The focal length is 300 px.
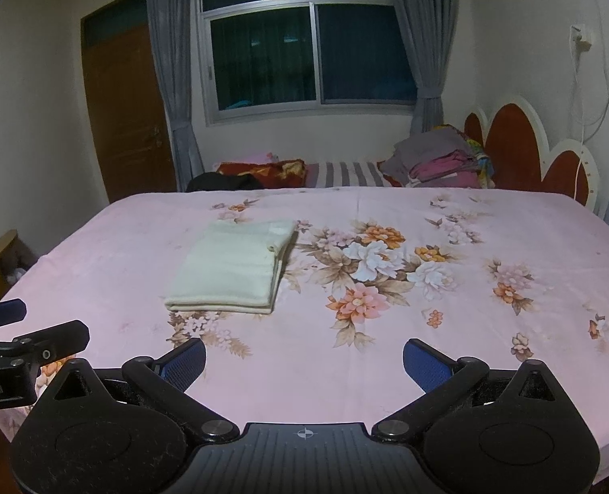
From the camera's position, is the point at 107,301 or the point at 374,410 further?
the point at 107,301

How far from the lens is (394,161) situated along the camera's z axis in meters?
1.967

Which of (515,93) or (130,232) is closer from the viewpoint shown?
(130,232)

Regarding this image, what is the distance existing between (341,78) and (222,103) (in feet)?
3.043

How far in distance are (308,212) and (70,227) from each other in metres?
2.423

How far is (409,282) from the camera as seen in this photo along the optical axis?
480mm

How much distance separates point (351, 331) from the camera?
0.397 meters

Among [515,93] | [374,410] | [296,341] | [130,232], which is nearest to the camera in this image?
[374,410]

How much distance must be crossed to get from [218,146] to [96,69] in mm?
1448

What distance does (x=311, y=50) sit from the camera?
1.882 metres

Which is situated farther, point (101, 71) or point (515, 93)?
point (101, 71)

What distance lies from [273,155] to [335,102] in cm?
62.9

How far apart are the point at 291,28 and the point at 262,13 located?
25.9 centimetres

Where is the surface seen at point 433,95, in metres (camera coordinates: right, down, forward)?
(0.937, -1.135, 1.857)

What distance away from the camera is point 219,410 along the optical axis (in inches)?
11.50

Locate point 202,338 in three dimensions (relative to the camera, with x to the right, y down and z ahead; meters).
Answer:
(-0.147, 0.129, 0.396)

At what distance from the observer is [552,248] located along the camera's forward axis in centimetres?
53.2

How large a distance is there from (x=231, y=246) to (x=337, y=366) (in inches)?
12.60

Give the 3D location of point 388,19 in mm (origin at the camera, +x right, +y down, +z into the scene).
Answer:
(613, -1710, 1688)

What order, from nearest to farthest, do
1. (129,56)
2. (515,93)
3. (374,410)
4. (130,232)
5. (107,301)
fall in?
(374,410) < (107,301) < (130,232) < (515,93) < (129,56)

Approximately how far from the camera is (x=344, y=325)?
0.407m

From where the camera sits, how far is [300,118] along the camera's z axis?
210.5 centimetres

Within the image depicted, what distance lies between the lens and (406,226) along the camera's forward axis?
65.7 centimetres
